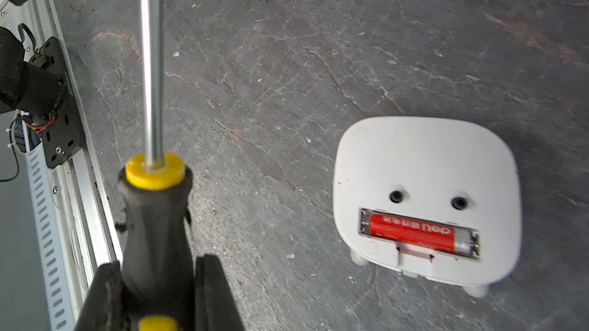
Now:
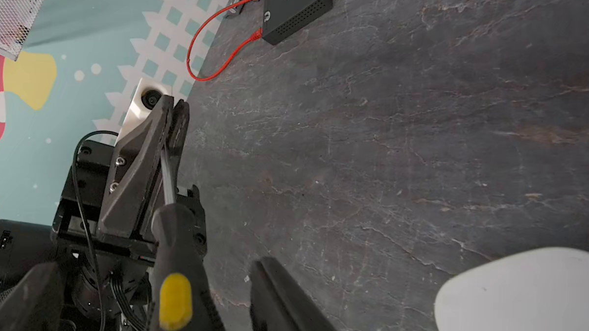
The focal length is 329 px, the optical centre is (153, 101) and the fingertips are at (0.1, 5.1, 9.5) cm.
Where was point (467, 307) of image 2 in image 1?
[375, 140]
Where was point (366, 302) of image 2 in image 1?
[279, 106]
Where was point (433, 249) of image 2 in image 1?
[360, 88]
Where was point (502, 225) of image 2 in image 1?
[428, 90]
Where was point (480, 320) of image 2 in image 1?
[376, 151]
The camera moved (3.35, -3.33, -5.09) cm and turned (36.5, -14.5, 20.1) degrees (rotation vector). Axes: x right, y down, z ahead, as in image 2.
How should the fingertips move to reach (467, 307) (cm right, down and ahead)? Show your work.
Match in image 1: (375, 140)
Lens distortion: small
Corrected for the turn = (375, 140) rotated by (-36.5, 14.5, -20.1) degrees = (672, 290)
Shift in x = 672 - 467 = 205 px
Pixels from centre = 672 - 153 = 519 px
Depth = (focal length * move right - pixels from centre * move ahead) / shift = (329 * 3.35 - 519 * (-5.09)) / 205 = (1102.15 - (-2641.71)) / 205 = 3743.86 / 205 = 18.3 cm
Right of the camera ≈ 17.5 cm
Down from the camera ≈ 10.8 cm
From the fingertips = (right, down, depth) - fingertips = (17.5, 10.8, 18.3) - (0.1, 5.1, 9.5) = (17.4, 5.7, 8.8) cm
Between the fingers? no
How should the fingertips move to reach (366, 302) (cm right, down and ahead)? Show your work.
Match in image 1: (279, 106)
Lens distortion: small
Corrected for the turn = (279, 106) rotated by (-36.5, 14.5, -20.1) degrees = (467, 281)
Shift in x = 467 - 366 = 101 px
Pixels from centre = 467 - 153 = 314 px
Depth = (focal length * move right - pixels from centre * move ahead) / shift = (329 * 3.35 - 314 * (-5.09)) / 101 = (1102.15 - (-1598.26)) / 101 = 2700.41 / 101 = 26.7 cm
Right of the camera ≈ 17.3 cm
Down from the camera ≈ 15.2 cm
From the fingertips = (right, down, depth) - fingertips = (17.3, 15.2, 26.7) - (0.1, 5.1, 9.5) = (17.2, 10.1, 17.2) cm
Between the fingers? no
